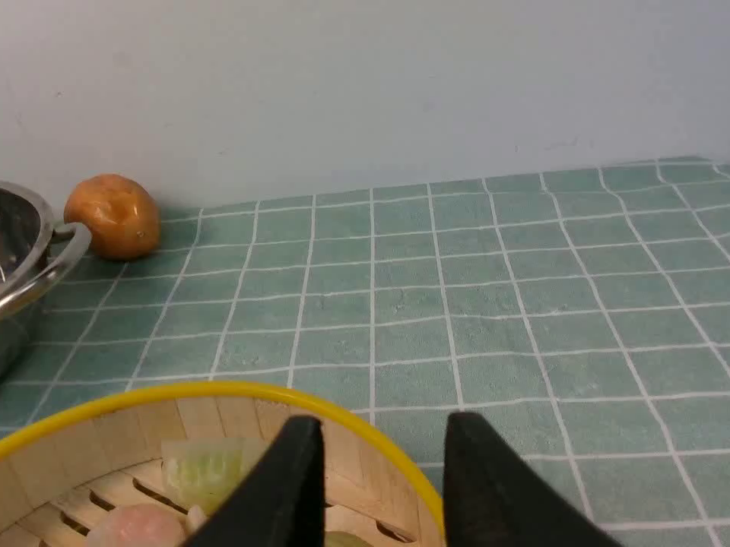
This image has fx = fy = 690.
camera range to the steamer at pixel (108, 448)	11.3 in
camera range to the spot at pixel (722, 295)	14.7 in
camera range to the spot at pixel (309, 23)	17.9 in
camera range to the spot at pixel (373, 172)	20.5 in
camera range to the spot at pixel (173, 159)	20.3 in
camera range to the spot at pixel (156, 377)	14.4 in
